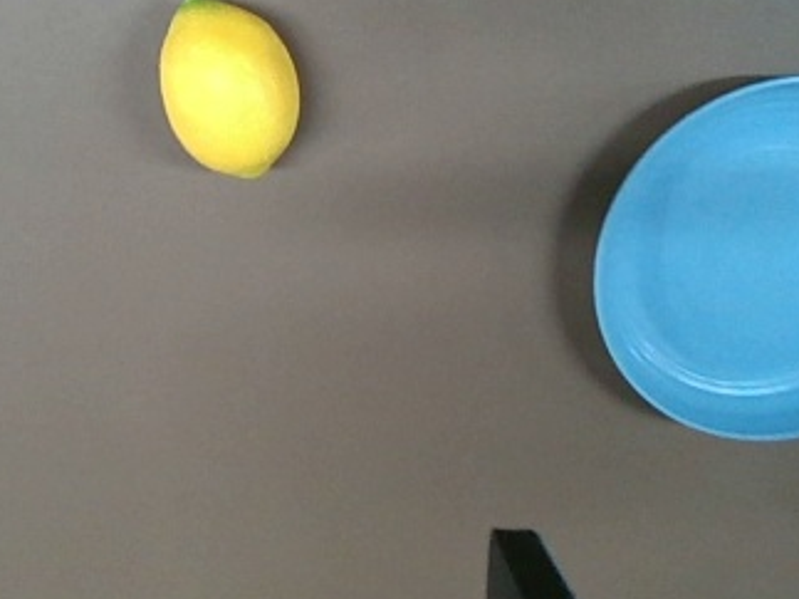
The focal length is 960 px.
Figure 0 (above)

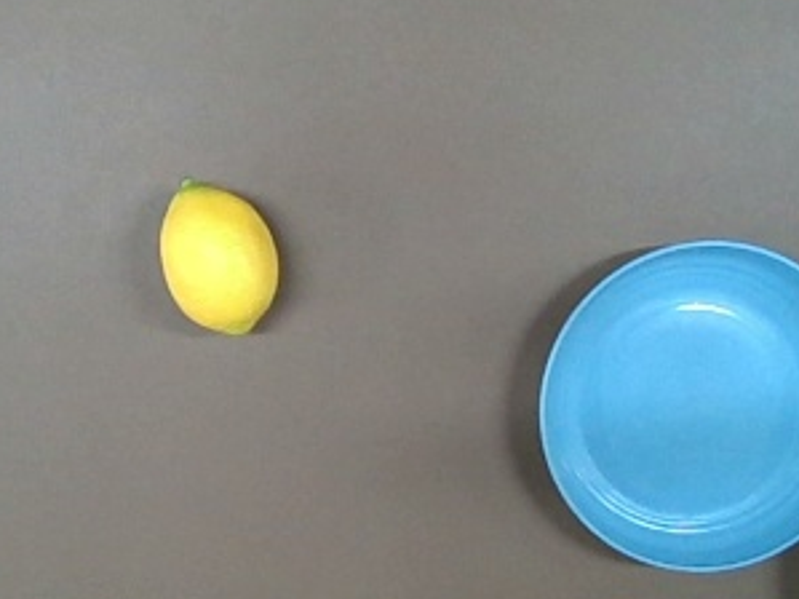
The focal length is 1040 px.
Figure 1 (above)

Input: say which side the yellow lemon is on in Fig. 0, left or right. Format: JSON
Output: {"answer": "left"}
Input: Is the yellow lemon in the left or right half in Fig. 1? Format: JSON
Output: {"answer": "left"}
